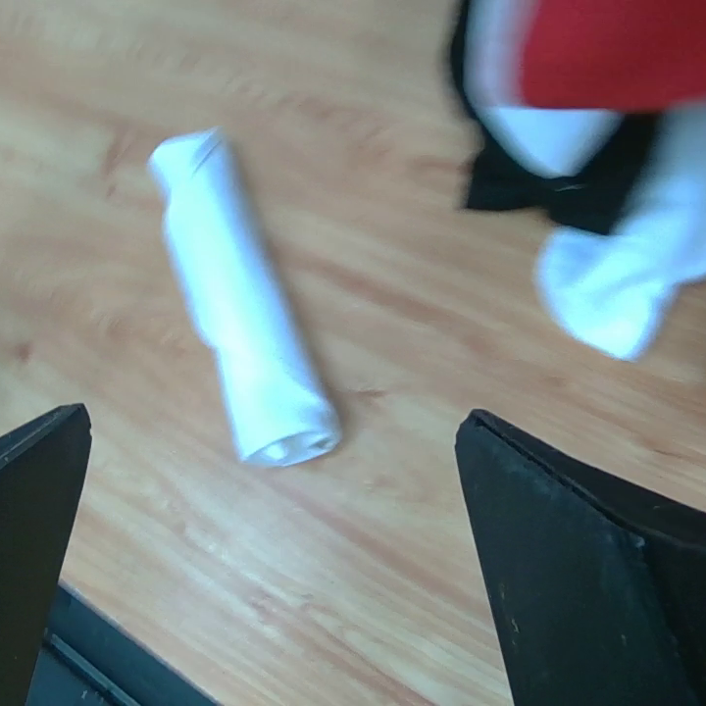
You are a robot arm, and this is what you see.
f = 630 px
(1) Tell me how far into the scene the napkin located at (248, 347) sits, measured from the camera. Answer in cm. Format: JSON
Solution: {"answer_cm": 39.9}
(2) Give me the width of the napkin located at (248, 347), please. Answer in cm. Format: JSON
Solution: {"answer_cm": 6.6}
(3) The napkin located at (248, 347) — how long is it? Answer in cm. Format: JSON
Solution: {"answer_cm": 24.5}
